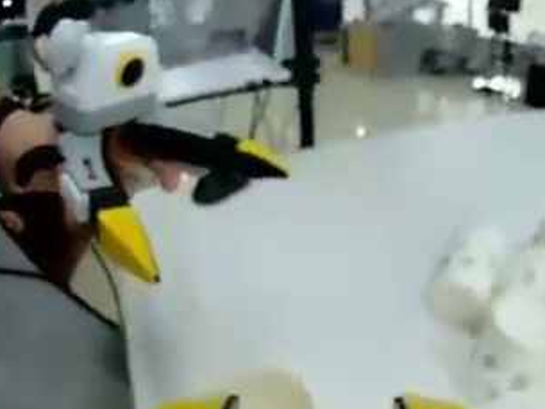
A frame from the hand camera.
Measured from the camera, is pixel (399,47) farther than pixel (367,99)? (Y/N) Y
the camera and pixel (2,168) less than 6 inches apart? (Y/N) N
Depth estimate for pixel (285,206), please. Report lengths in inches. 21.0 inches
